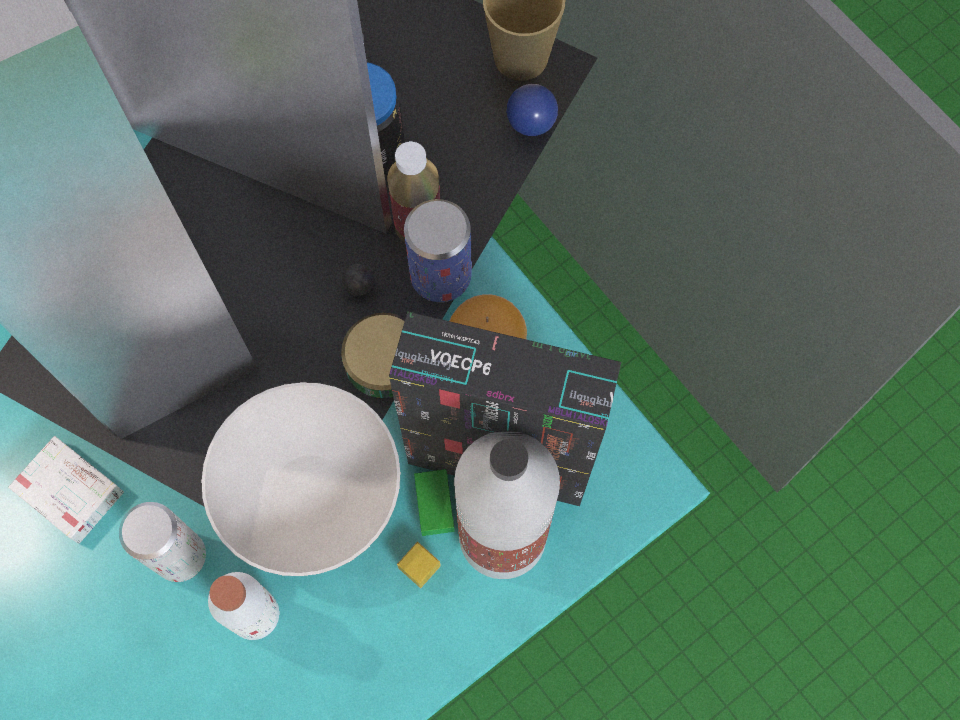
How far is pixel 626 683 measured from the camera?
6.746 feet

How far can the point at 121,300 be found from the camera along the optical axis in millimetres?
1052

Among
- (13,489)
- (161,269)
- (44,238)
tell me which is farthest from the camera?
(13,489)

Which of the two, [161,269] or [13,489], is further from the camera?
[13,489]

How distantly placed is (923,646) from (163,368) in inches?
55.97

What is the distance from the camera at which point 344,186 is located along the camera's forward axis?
1.31 metres

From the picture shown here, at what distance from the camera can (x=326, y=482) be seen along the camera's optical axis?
1.29m

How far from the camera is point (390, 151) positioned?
1361 millimetres

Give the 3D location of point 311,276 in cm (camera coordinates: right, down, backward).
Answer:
(-18.2, -9.0, -136.6)

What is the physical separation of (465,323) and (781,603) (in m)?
1.07

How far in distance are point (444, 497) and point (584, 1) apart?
2.379 feet

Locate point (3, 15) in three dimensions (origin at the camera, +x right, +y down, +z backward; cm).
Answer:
(-28.0, -20.2, -74.2)

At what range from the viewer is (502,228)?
7.613 feet

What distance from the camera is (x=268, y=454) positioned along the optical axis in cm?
129.0

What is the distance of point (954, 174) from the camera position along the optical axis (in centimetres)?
120.4

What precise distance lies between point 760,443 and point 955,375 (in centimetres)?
41.8

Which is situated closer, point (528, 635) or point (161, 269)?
point (161, 269)
